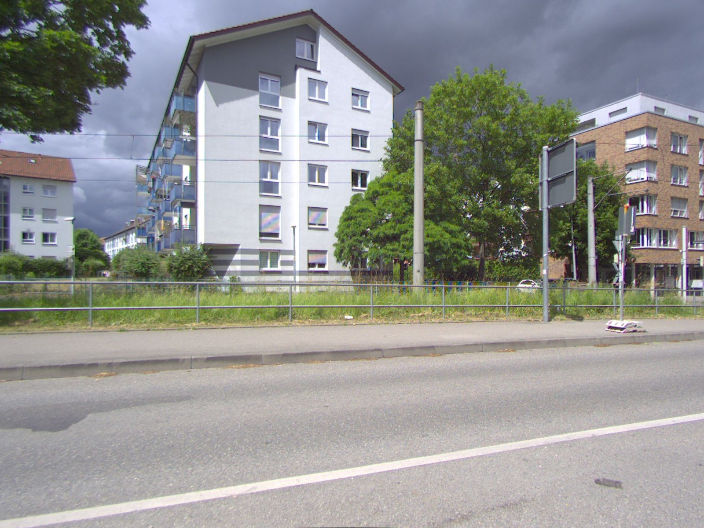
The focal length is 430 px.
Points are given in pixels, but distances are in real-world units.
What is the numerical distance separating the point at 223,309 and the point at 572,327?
8.05 metres

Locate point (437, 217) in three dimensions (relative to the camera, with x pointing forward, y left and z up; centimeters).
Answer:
(2534, -500, 263)

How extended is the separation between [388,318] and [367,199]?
16.1 metres

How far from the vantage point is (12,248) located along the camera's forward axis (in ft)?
147

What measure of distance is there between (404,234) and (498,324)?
45.3 ft

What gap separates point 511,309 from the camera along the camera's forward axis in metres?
12.9

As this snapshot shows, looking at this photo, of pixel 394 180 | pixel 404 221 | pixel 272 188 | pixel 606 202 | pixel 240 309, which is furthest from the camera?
pixel 606 202

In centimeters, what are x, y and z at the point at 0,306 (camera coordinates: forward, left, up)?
(807, 657, -76)

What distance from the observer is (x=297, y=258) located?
1098 inches

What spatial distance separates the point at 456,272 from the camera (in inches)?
2300

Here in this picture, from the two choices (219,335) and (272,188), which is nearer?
(219,335)

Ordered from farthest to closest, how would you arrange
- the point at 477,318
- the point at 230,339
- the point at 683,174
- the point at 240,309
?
the point at 683,174, the point at 477,318, the point at 240,309, the point at 230,339

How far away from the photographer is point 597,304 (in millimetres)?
14077

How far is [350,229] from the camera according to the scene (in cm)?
2496

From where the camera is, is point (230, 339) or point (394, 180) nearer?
point (230, 339)

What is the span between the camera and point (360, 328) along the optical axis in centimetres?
903

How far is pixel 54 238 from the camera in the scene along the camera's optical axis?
51.9 m

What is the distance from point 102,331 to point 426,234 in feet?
58.9

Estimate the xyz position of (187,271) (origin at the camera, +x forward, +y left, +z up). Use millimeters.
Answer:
(25403, 9650, -400)

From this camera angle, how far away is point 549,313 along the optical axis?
481 inches

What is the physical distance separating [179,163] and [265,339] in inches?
1271

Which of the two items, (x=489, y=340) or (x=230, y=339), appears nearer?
(x=230, y=339)

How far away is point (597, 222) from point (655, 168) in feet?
28.8
